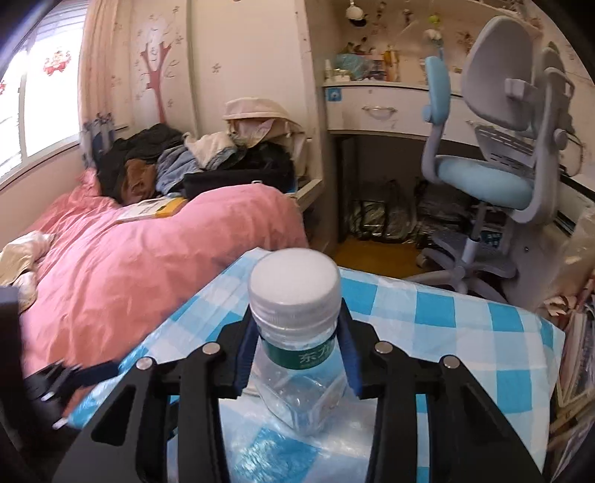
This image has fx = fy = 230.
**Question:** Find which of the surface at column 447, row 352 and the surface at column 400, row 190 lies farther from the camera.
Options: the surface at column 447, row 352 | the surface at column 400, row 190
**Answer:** the surface at column 400, row 190

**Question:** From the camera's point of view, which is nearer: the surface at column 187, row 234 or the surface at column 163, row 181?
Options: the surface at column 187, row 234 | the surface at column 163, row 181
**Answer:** the surface at column 187, row 234

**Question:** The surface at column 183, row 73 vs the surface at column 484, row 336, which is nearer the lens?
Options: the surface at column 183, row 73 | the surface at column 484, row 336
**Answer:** the surface at column 484, row 336

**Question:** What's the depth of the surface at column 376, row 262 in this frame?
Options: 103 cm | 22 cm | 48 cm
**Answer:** 103 cm

